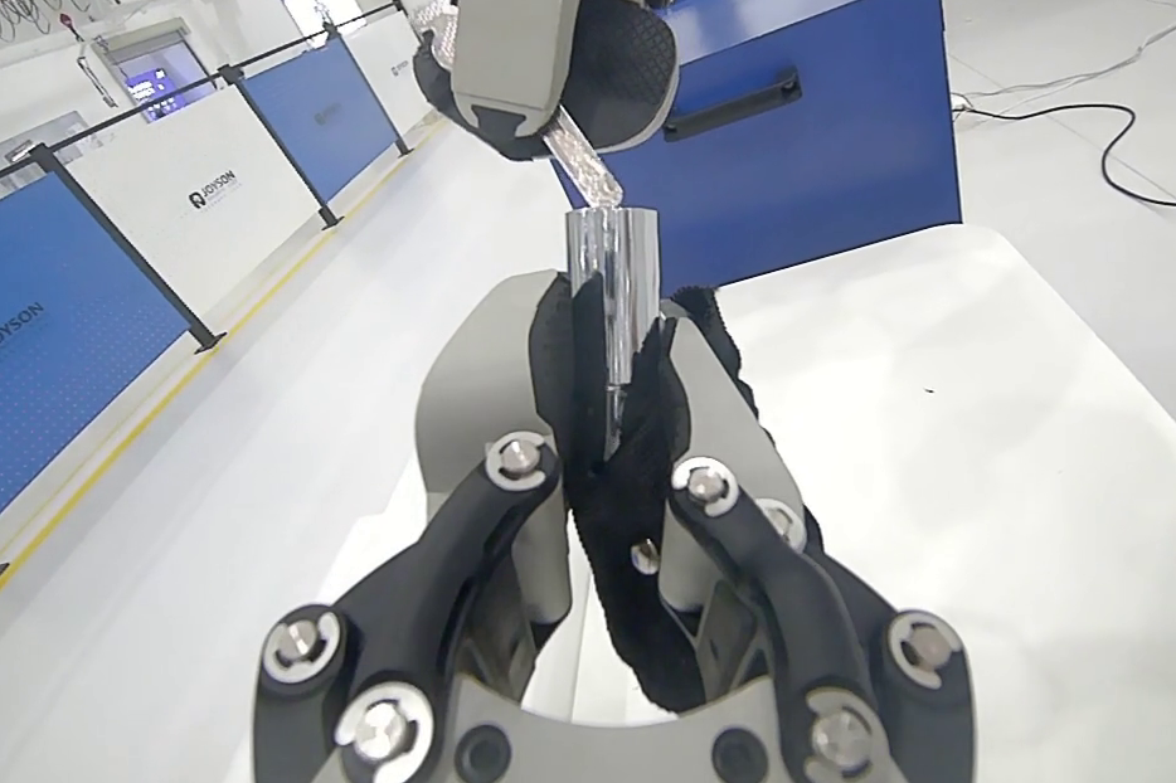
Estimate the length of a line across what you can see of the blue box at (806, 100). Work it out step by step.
Physical size ≈ 30.7 cm
Endpoints: (635, 147), (945, 63)
Apparent size = √((945 − 635)² + (147 − 63)²) = 321 px
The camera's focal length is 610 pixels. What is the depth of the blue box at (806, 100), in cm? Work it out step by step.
Distance from the camera = focal length × physical size / apparent size = 610 × 30.7 / 321 = 58.3 cm
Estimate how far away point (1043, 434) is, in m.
0.369
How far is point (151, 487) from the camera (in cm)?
215.0
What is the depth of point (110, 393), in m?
2.699
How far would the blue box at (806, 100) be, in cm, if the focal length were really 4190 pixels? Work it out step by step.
Distance from the camera = focal length × physical size / apparent size = 4190 × 30.7 / 321 = 400.7 cm
